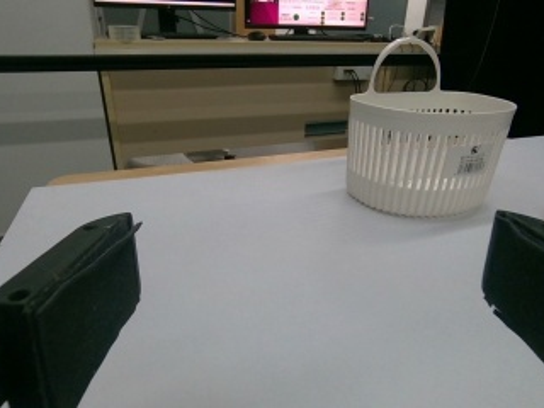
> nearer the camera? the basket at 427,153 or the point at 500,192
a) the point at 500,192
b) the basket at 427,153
b)
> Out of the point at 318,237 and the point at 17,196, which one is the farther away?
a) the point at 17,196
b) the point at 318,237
a)
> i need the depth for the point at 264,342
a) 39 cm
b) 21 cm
b)
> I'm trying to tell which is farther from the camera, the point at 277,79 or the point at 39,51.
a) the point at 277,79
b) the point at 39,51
a)
